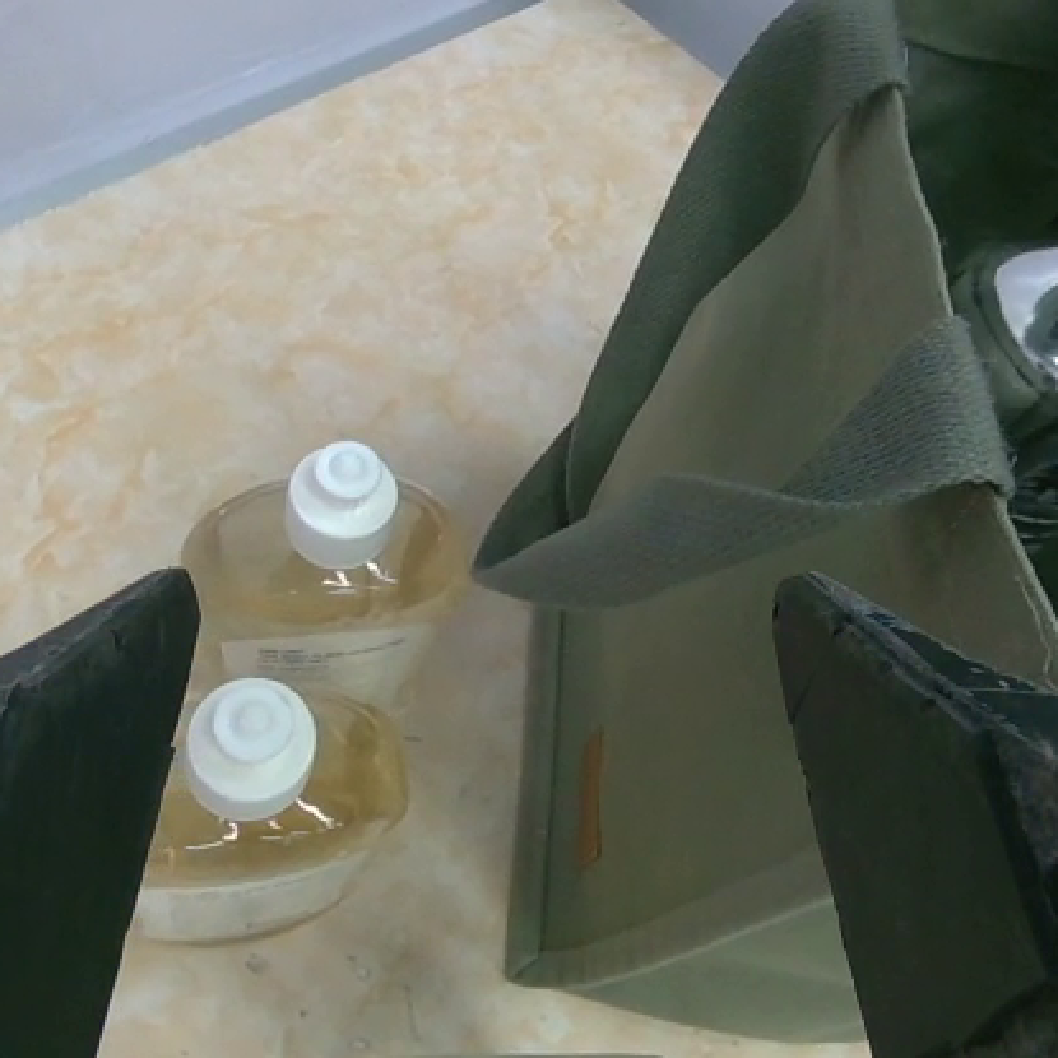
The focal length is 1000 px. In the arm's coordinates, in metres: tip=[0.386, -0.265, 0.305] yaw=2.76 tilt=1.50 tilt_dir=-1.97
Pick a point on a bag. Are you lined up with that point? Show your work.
Bag: at (786, 416)
Where the gripper would land, going straight down: (357, 952)
Gap right in the image: about 0.079 m
Gap up in the image: about 0.077 m
Image right, in the arm's axes = (cos(yaw), sin(yaw)) = (cos(2.76), sin(2.76)) = (-0.928, 0.372)
Image up, in the arm's axes = (-sin(yaw), cos(yaw)) = (-0.372, -0.928)
Move = gap right * image right + gap up * image up = 0.079 * (-0.928, 0.372) + 0.077 * (-0.372, -0.928) = (-0.102, -0.042) m
Goal = tip + move = (0.386, -0.265) + (-0.102, -0.042) = (0.284, -0.307) m
Length of the move = sqrt((-0.102)^2 + (-0.042)^2) = 0.110 m
Lined up (within 0.02 m)? 0.110 >= 0.02, so no
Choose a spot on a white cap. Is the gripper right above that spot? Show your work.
White cap: at (253, 738)
Where the gripper would land, going straight down: (357, 952)
Gap right in the image: about -0.036 m
Gap up in the image: about 0.010 m
Image right, in the arm's axes = (cos(yaw), sin(yaw)) = (cos(2.76), sin(2.76)) = (-0.928, 0.372)
Image up, in the arm's axes = (-sin(yaw), cos(yaw)) = (-0.372, -0.928)
Move = gap right * image right + gap up * image up = -0.036 * (-0.928, 0.372) + 0.010 * (-0.372, -0.928) = (0.030, -0.023) m
Goal = tip + move = (0.386, -0.265) + (0.030, -0.023) = (0.416, -0.288) m
Length of the move = sqrt(0.030^2 + (-0.023)^2) = 0.038 m
Lined up (within 0.02 m)? 0.038 >= 0.02, so no
